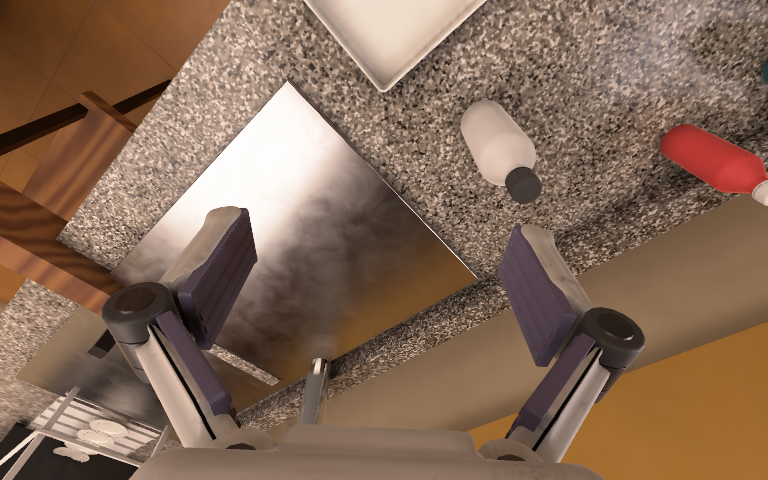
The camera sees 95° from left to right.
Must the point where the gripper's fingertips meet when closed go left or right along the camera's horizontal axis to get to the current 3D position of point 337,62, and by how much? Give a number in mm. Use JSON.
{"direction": "left", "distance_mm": 64}

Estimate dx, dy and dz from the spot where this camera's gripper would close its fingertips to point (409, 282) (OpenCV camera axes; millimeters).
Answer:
(53, 87, 588)

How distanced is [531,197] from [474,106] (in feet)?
0.682

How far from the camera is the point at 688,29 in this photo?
468mm

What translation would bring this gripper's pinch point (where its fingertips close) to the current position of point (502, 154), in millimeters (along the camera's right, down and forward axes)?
(135, -97, 264)

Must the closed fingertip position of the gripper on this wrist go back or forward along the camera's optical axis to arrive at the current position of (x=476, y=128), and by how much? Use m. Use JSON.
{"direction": "forward", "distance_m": 0.329}

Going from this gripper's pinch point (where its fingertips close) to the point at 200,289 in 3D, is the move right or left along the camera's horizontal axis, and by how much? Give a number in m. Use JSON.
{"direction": "left", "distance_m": 0.049}

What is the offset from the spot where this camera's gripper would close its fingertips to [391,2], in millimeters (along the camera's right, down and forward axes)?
(11, -304, 316)

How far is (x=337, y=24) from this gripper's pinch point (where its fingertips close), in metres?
0.441

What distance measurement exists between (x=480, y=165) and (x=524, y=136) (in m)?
0.058

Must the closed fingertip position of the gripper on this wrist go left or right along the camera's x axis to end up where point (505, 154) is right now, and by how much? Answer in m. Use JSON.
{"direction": "right", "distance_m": 0.138}

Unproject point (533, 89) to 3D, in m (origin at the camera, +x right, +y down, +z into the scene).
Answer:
(0.218, -0.219, 0.515)

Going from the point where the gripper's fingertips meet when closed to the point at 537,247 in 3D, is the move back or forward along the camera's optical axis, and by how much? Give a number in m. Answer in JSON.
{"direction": "back", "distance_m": 0.018}

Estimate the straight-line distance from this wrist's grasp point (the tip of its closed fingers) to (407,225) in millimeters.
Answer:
507

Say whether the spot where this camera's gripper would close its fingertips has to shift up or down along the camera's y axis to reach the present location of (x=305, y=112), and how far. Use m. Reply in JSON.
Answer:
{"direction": "up", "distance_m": 0.189}

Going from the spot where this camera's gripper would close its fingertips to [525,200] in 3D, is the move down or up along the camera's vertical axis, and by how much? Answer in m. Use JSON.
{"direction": "up", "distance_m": 0.042}

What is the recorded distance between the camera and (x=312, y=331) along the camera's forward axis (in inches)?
32.31

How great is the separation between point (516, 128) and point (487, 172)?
0.209 feet

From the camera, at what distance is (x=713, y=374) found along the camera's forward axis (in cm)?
73.3

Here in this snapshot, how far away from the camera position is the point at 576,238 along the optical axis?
2.111 ft
